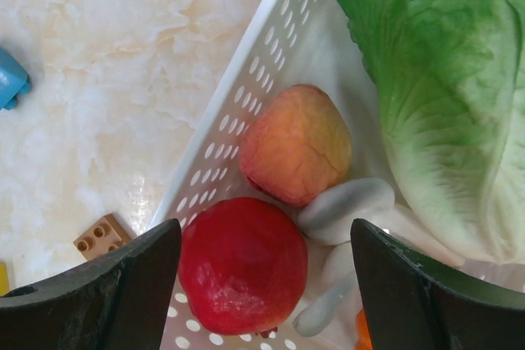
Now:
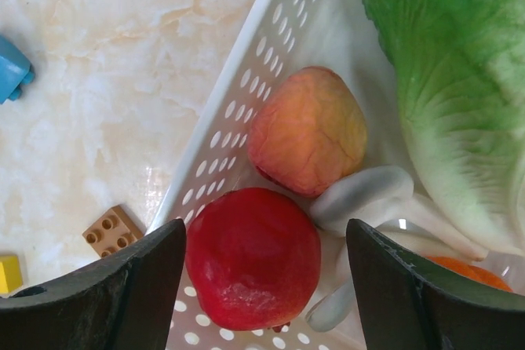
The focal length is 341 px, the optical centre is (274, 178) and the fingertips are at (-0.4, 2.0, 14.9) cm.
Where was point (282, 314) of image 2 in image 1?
[270, 318]
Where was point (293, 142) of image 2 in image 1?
[282, 154]
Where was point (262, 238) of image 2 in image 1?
[252, 245]
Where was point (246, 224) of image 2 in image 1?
[237, 231]
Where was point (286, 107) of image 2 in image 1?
[277, 121]
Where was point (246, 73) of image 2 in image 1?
[239, 89]
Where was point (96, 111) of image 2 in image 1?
[91, 122]
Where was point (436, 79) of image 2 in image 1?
[414, 99]
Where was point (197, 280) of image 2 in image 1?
[189, 285]
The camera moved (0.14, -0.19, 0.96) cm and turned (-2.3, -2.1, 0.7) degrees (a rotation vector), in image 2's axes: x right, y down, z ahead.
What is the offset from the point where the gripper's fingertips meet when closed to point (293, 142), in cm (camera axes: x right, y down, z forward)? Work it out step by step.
In image 1: (282, 154)
Lens distortion: small
With the camera's turn undone = (282, 154) rotated by (2.3, 2.1, -0.7) degrees = (294, 140)
Parallax in y = 140 - 142 = -2 px, too small to triangulate
Estimated depth ≈ 15.6 cm
Right of the camera = (x - centre x) · depth / focal length = (293 - 274) · 15.6 / 341 = 0.9 cm
Down from the camera = (y - centre y) · depth / focal length = (142 - 178) · 15.6 / 341 = -1.6 cm
Offset = (right, down, depth) - fingertips = (0.9, -1.6, 15.6) - (-0.4, 2.0, 14.9) = (1.3, -3.6, 0.7) cm
Between the fingers? no
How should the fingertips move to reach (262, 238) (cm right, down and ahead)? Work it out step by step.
In image 1: (252, 245)
Lens distortion: small
With the camera's turn undone = (252, 245) rotated by (2.3, 2.1, -0.7) degrees = (265, 231)
Parallax in y = 231 - 238 = -7 px, too small to triangulate
Estimated depth ≈ 15.7 cm
Right of the camera = (x - centre x) · depth / focal length = (262 - 274) · 15.7 / 341 = -0.6 cm
Down from the camera = (y - centre y) · depth / focal length = (238 - 178) · 15.7 / 341 = 2.8 cm
Offset = (right, down, depth) - fingertips = (-0.6, 2.8, 15.7) - (-0.4, 2.0, 14.9) = (-0.2, 0.8, 0.8) cm
Between the fingers? maybe
